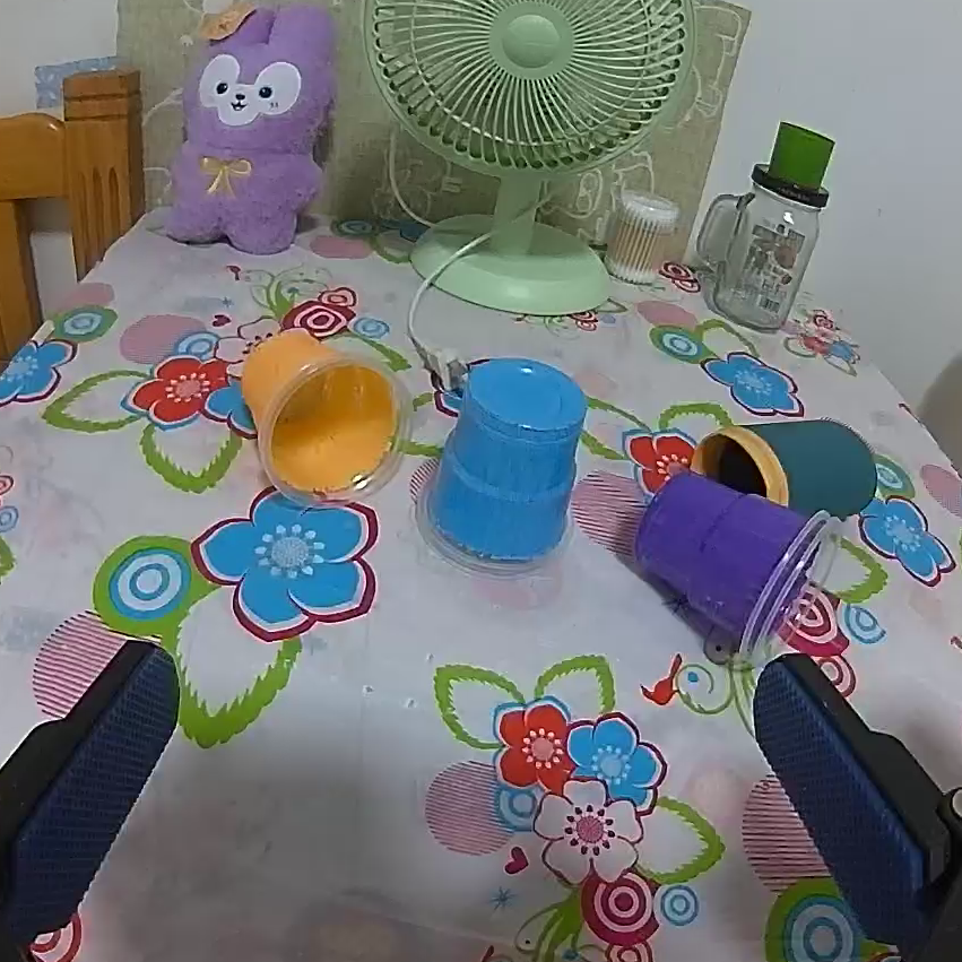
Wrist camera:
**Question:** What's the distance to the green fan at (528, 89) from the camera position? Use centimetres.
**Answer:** 39.9 cm

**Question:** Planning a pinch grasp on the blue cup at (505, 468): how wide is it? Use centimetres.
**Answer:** 5.9 cm

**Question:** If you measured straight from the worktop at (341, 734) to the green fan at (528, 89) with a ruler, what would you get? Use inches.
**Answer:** 14.9 in

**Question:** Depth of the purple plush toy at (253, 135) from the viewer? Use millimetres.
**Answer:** 508 mm

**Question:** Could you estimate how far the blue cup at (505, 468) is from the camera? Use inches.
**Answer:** 11.5 in

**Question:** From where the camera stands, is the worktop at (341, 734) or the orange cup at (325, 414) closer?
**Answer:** the worktop

